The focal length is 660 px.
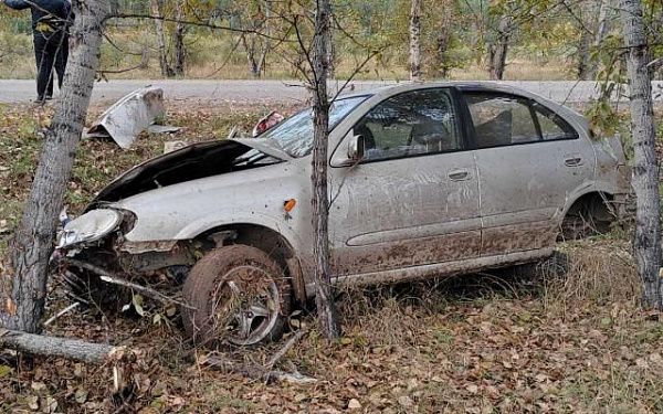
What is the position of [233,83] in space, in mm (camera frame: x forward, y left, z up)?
(16031, 2360, 2987)

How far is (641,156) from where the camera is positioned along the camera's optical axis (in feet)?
15.1

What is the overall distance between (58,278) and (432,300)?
8.84 ft

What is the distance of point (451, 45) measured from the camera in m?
18.8

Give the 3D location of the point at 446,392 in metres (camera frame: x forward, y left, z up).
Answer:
(3.63, -0.63, -1.02)

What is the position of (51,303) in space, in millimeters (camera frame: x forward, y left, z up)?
(4852, 2046, -702)

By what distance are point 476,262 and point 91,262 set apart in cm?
270

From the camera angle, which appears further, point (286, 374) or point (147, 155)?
point (147, 155)

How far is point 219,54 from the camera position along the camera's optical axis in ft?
76.9

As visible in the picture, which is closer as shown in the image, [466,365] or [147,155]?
[466,365]

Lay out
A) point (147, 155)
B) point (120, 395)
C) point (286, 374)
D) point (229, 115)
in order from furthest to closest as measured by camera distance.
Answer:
point (229, 115), point (147, 155), point (286, 374), point (120, 395)

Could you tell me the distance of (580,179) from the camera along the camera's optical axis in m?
5.25

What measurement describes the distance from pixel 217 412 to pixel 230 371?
43cm

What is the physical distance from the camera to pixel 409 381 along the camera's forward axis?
3766 mm

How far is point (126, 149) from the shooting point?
8.23 m

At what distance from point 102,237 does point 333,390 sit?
1.67 m

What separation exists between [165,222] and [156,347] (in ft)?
2.47

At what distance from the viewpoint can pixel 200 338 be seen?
13.1 feet

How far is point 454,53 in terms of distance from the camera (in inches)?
776

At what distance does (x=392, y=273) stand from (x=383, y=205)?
19.1 inches

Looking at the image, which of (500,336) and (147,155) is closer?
(500,336)

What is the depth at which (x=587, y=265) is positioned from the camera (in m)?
5.12

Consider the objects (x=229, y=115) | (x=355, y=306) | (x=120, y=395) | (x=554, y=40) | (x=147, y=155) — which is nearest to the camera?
(x=120, y=395)
